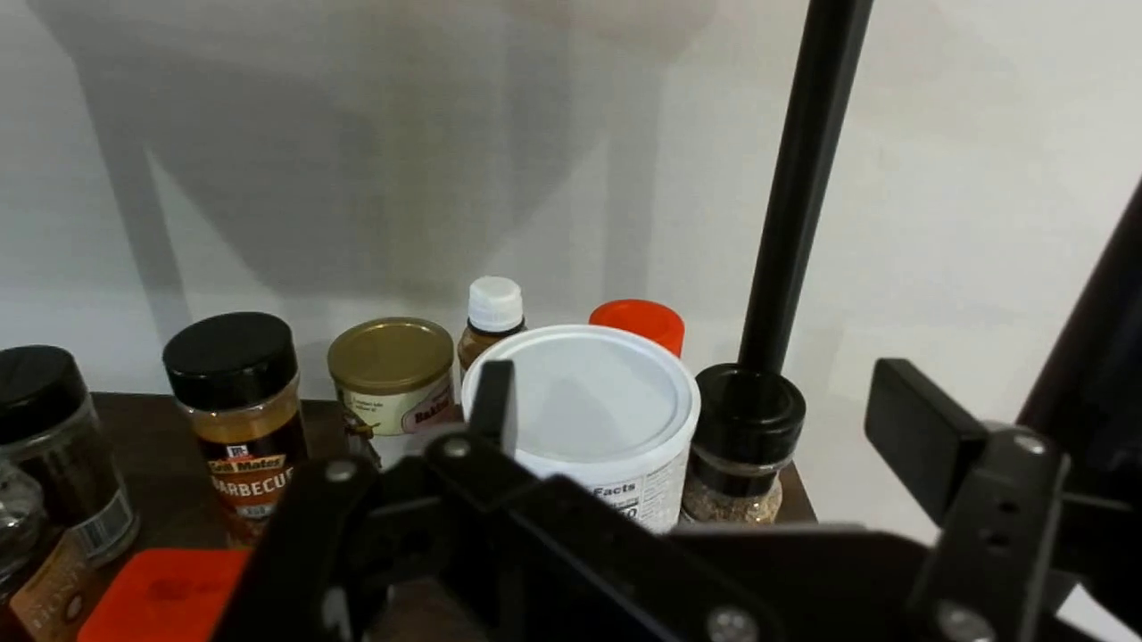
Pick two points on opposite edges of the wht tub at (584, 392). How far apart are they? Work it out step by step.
Real span ≈ 10.4 cm
Edge pixels: (482, 352), (687, 453)
Span in the image = √((687 - 482)² + (453 - 352)²) = 229 px
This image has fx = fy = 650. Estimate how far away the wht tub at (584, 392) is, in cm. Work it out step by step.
Distance = focal length · real span / span in the image = 650 · 10.4 / 229 = 29.5 cm
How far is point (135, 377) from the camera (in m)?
0.62
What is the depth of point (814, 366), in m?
0.61
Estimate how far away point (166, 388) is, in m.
0.62
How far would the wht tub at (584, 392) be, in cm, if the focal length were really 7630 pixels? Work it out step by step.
Distance = focal length · real span / span in the image = 7630 · 10.4 / 229 = 346.5 cm
